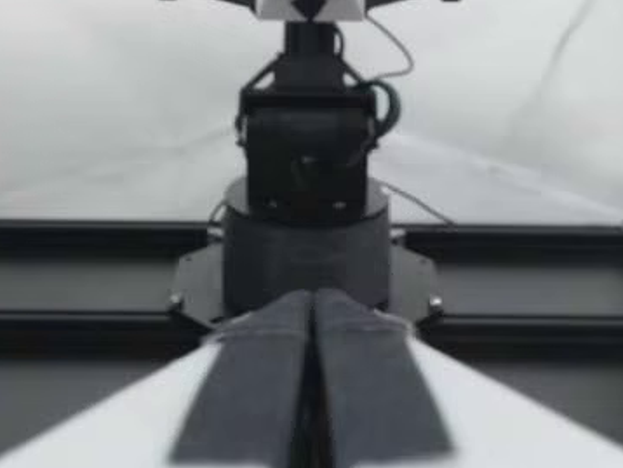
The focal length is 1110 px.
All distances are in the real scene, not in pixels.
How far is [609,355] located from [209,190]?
378 millimetres

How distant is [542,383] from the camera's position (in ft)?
2.344

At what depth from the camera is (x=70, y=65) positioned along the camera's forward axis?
910 millimetres

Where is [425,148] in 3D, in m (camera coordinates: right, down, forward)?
(0.096, -0.072, 0.939)

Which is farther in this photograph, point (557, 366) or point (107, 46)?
point (107, 46)

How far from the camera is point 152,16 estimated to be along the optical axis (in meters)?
0.896

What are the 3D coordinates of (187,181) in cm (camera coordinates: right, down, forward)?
(-10.6, -4.5, 95.5)

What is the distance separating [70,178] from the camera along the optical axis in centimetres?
95.0

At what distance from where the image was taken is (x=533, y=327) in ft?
2.513

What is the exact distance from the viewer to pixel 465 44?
0.903 metres

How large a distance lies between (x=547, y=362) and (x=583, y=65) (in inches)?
11.52

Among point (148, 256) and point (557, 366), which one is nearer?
point (557, 366)

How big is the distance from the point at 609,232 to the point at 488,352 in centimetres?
22.2

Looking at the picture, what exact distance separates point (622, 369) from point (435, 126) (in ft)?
0.944

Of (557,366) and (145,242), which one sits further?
(145,242)

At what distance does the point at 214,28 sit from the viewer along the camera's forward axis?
2.963ft

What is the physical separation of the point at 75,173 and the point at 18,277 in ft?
0.439

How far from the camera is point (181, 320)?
0.759 m

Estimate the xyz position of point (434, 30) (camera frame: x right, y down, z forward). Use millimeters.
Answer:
(99, -164, 898)

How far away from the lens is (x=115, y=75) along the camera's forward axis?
0.916 meters

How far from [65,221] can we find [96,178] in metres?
0.053
